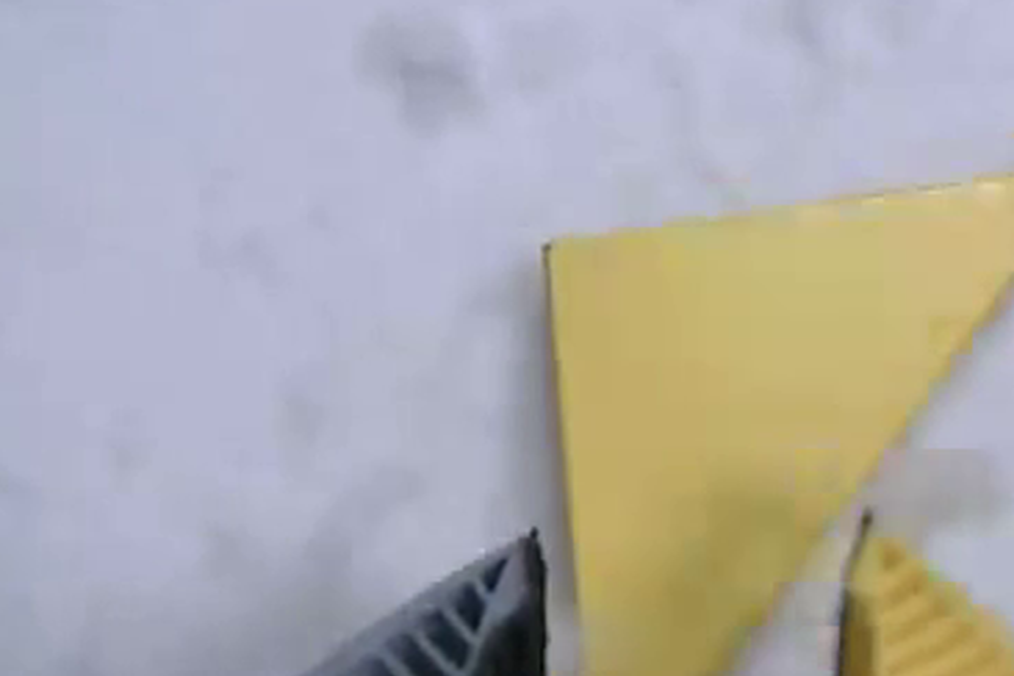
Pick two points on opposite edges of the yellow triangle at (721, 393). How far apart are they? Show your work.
True size ≈ 4.8 cm
Edge pixels: (547, 263), (854, 492)
Size in the image = √((854 - 547)² + (492 - 263)²) = 383 px
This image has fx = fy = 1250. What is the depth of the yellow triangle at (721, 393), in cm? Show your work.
Distance from the camera = focal length · true size / size in the image = 1250 · 4.8 / 383 = 15.7 cm
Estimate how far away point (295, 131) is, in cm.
17.2
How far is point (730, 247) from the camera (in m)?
0.160
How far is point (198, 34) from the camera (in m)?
0.175
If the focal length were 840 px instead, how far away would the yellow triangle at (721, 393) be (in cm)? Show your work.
Distance from the camera = focal length · true size / size in the image = 840 · 4.8 / 383 = 10.5 cm
